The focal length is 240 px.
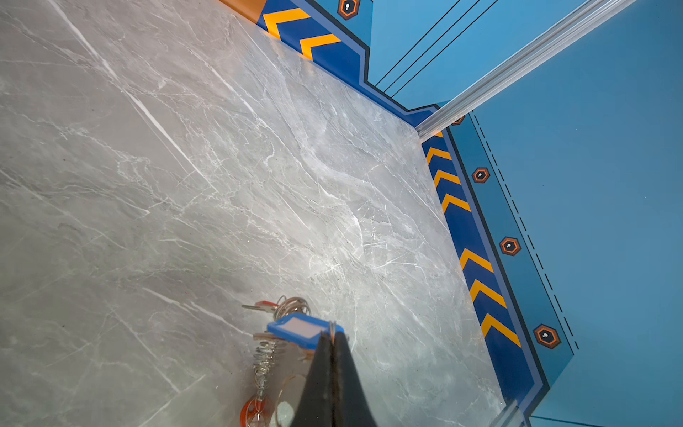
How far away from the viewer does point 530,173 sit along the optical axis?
602 mm

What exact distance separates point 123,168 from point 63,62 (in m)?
0.112

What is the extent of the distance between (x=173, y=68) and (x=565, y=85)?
2.684 ft

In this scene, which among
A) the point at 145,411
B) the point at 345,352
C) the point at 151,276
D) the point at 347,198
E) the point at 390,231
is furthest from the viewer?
the point at 390,231

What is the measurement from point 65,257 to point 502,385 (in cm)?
82.3

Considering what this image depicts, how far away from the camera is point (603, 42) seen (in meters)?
0.536

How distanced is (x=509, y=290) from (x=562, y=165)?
0.305 metres

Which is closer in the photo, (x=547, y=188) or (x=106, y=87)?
(x=106, y=87)

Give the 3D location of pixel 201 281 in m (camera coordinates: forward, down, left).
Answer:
(0.238, 0.067, 0.130)

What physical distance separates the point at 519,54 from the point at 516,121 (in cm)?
15.9

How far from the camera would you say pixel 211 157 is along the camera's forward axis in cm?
29.2

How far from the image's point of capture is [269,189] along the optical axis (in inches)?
12.98

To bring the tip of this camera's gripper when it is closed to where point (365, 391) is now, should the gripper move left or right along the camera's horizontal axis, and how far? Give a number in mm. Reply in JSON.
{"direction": "right", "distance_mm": 44}

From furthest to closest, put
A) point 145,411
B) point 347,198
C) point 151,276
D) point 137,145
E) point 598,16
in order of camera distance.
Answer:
1. point 598,16
2. point 347,198
3. point 137,145
4. point 151,276
5. point 145,411

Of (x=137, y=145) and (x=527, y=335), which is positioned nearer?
(x=137, y=145)

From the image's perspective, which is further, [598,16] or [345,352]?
[598,16]

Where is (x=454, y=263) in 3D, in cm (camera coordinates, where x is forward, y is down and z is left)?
(61.0, 13.0, -31.1)

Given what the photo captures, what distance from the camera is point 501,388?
57.6cm

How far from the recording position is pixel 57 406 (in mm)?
158

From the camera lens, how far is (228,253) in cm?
26.4

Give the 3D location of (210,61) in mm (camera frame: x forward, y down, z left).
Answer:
(344, -199, 175)

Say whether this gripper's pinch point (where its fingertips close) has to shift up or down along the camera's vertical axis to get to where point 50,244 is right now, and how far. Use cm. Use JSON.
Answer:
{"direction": "up", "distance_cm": 2.5}

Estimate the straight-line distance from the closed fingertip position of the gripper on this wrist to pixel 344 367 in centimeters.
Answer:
2.2

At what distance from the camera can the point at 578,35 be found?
0.566 metres

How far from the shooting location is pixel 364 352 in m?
0.334

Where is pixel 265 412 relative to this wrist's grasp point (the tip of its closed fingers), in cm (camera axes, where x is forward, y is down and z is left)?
(13.2, 12.9, 6.2)

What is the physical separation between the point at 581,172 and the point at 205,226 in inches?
29.66
